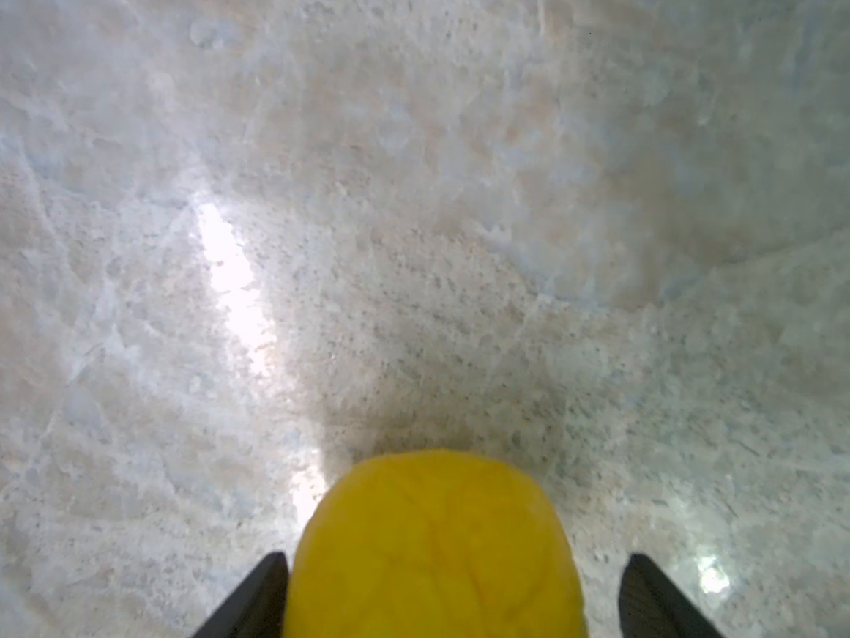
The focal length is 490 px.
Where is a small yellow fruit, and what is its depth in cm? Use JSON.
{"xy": [432, 618], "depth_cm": 6.8}
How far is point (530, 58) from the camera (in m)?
0.09
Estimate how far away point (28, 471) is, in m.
0.11
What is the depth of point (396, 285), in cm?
10.4
